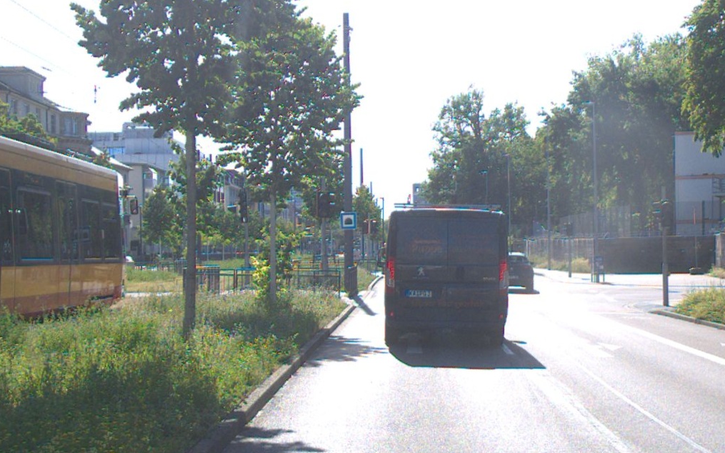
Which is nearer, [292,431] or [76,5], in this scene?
[292,431]

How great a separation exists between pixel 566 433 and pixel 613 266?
6167 centimetres

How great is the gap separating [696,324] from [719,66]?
679cm

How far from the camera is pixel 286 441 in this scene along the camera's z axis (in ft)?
30.4

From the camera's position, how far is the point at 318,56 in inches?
1026

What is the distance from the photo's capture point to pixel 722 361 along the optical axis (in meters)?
16.5

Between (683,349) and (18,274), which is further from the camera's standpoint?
(18,274)

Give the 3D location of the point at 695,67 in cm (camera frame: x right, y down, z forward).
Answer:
(851, -388, 2909)

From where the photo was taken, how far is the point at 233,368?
40.7ft

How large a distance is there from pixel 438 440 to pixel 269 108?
637 inches

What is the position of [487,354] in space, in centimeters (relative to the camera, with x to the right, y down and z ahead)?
(189, 184, 1731)

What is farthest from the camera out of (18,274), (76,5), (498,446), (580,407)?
(18,274)

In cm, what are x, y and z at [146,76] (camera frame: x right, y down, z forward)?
(-287, -191, 1564)

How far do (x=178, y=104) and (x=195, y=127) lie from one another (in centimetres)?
39

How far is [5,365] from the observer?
39.2 feet

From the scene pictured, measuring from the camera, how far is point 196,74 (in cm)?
1617

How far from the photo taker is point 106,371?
1077cm

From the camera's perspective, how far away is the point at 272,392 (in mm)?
11901

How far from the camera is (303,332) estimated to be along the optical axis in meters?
18.8

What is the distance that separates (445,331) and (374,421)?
7.69 m

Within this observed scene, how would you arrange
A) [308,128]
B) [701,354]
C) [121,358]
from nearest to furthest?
[121,358] < [701,354] < [308,128]

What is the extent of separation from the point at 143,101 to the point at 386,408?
21.8 ft
